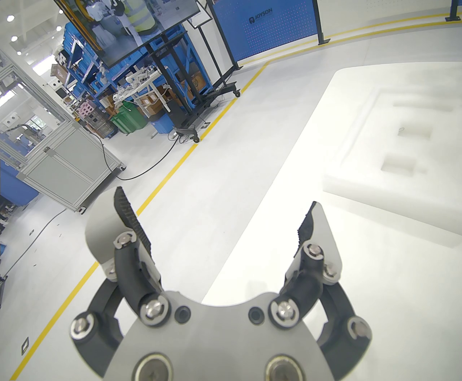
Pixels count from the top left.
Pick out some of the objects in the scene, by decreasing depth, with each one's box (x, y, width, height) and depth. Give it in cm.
- pink plastic crate: [78, 100, 18, 18], 425.3 cm
- cardboard box: [100, 95, 15, 14], 402.6 cm
- green plastic bin: [111, 101, 36, 33], 387.6 cm
- cardboard box: [51, 64, 17, 20], 342.2 cm
- blue storage rack: [63, 22, 150, 87], 310.3 cm
- cardboard box: [181, 71, 25, 29], 286.7 cm
- blue plastic bin: [151, 114, 23, 20], 276.2 cm
- cardboard box: [140, 86, 30, 29], 267.4 cm
- blue partition panel: [214, 0, 103, 61], 267.0 cm
- white small table: [115, 70, 55, 48], 221.5 cm
- gray metal machine cabinet: [0, 51, 125, 162], 216.0 cm
- large display screen: [55, 0, 144, 67], 129.7 cm

